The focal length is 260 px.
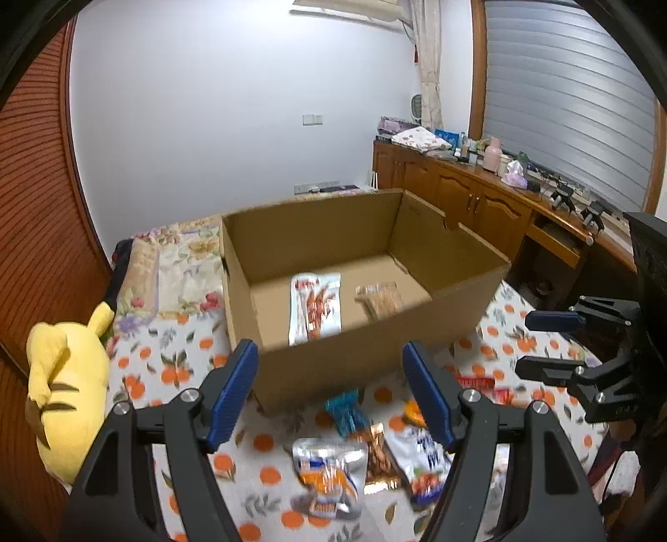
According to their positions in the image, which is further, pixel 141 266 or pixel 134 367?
pixel 141 266

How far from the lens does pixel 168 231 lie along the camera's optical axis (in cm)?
105.6

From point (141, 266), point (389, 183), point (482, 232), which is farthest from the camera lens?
point (389, 183)

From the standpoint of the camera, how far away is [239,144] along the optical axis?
5.442 ft

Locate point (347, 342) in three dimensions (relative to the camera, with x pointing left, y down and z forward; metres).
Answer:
(-0.012, 0.049, 0.188)

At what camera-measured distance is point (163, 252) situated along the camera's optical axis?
92.5 cm

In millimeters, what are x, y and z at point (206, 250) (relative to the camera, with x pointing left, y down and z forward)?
(535, -113, 996)

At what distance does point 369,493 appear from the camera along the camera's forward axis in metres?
0.170

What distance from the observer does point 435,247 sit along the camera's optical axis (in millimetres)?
367

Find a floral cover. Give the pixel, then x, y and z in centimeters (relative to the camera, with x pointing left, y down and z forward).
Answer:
(175, 259), at (64.3, -7.3, 91.5)

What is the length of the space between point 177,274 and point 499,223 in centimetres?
160.5

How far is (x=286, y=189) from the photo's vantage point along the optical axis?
2051 millimetres

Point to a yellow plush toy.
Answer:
(63, 380)

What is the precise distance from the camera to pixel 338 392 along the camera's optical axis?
0.821 ft

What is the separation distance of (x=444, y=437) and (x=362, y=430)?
0.175m

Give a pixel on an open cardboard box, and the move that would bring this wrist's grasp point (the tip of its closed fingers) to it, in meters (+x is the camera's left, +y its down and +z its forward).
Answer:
(375, 350), offset (-0.039, 0.031, 0.087)

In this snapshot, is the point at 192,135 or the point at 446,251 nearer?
the point at 446,251

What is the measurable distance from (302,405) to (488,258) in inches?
11.04

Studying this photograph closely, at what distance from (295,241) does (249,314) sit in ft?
0.472

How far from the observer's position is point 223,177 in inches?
69.09
